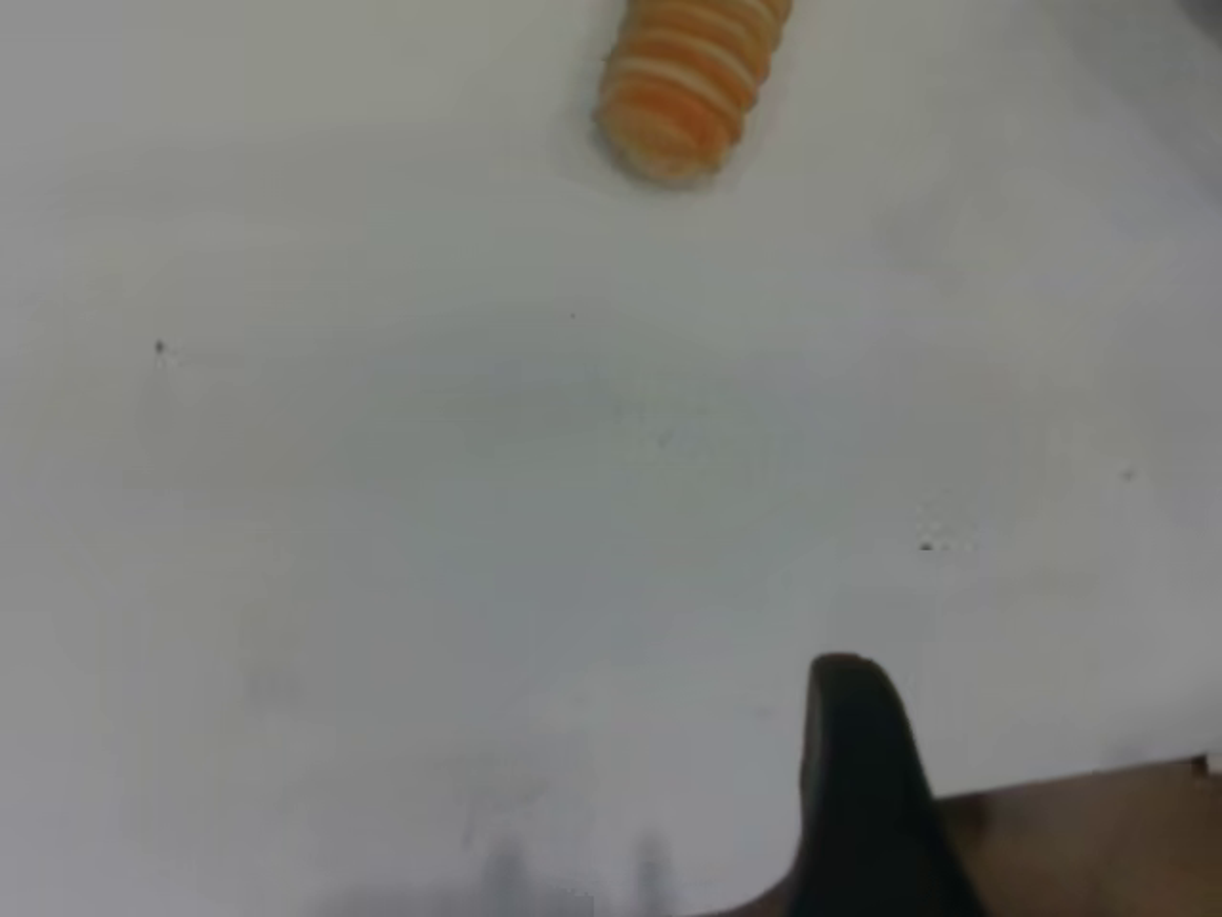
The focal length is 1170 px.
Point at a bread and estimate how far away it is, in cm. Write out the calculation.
Position in the image: (692, 81)
Edges: (610, 52), (756, 104)
Span in pixels = sqrt((756 - 610)^2 + (104 - 52)^2) = 155 px
Physical span: about 6.1 cm
Distance from the camera = focal length * physical span / span in pixels = 1170 * 6.1 / 155 = 46.0 cm
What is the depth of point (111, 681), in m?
0.406
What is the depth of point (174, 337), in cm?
45.0
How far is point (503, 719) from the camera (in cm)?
41.2
